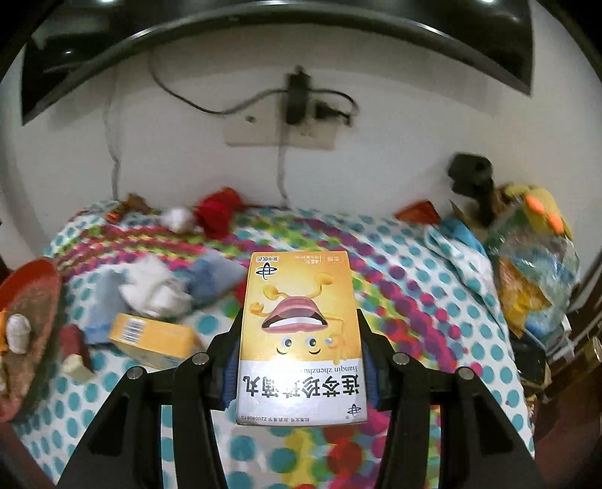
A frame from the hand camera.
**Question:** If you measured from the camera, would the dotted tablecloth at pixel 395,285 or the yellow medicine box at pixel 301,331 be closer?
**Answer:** The yellow medicine box

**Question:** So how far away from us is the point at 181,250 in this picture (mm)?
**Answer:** 312 millimetres

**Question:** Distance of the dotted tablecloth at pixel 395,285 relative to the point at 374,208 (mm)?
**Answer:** 171 millimetres

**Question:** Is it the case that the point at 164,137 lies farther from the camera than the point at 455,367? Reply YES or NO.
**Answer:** YES

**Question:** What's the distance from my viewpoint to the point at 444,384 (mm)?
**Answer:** 61 millimetres

